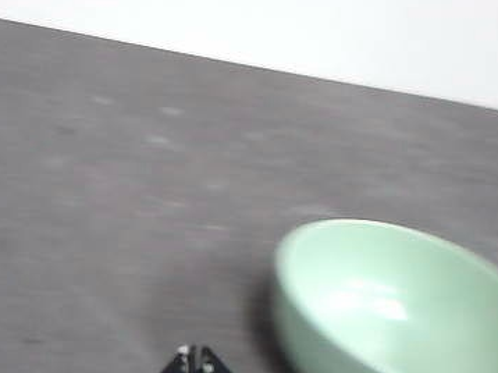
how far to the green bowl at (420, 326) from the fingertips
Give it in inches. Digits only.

10.5

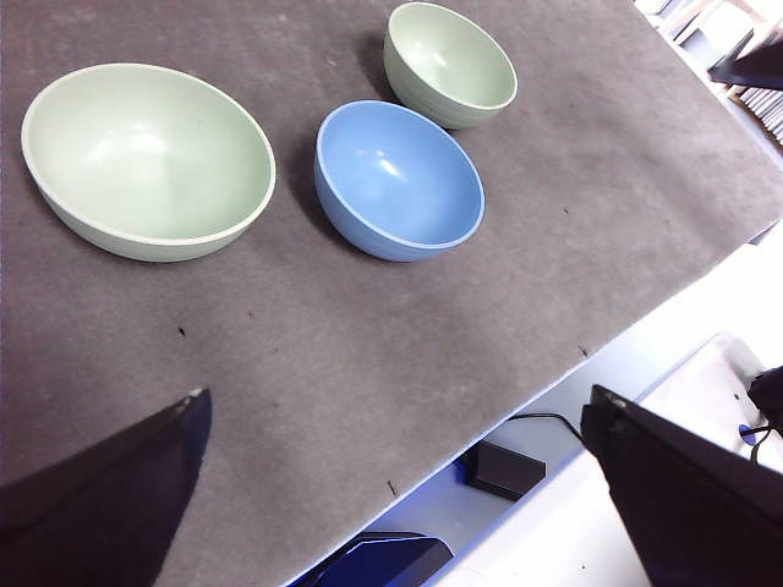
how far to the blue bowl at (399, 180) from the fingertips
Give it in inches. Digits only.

14.6

